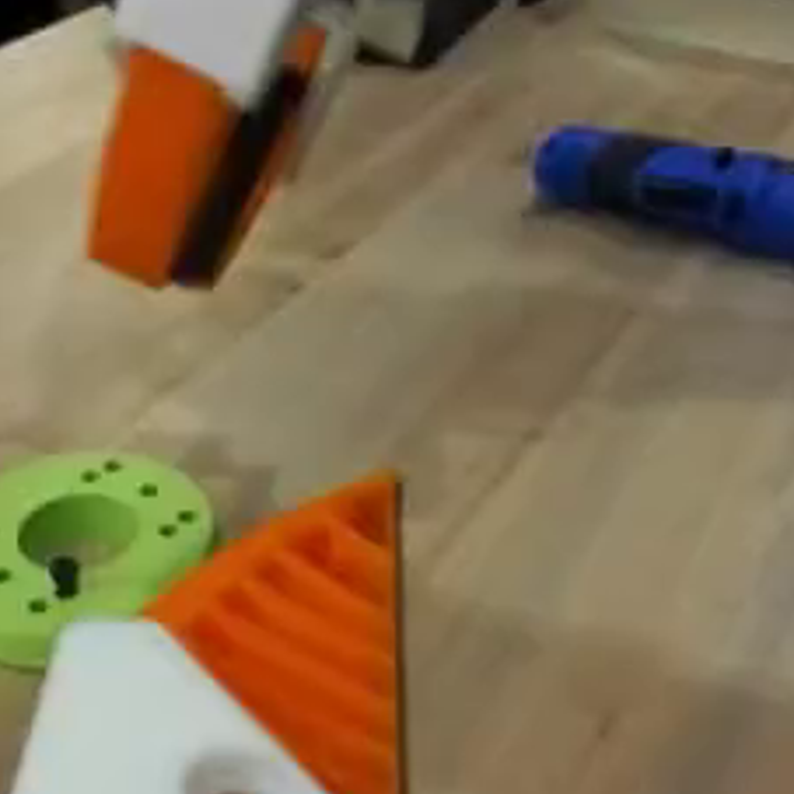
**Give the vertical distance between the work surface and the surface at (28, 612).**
It's 19 mm up.

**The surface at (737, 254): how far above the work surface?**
It's 0 mm up.

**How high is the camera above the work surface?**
The camera is at 286 mm.

